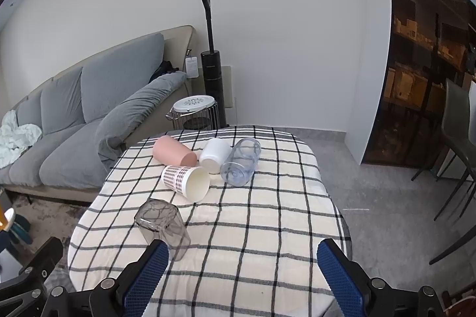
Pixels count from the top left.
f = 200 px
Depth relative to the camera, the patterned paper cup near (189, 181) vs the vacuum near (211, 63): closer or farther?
closer

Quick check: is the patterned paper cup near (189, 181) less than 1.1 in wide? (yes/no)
no

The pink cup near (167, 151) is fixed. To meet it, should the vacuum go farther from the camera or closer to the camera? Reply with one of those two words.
closer

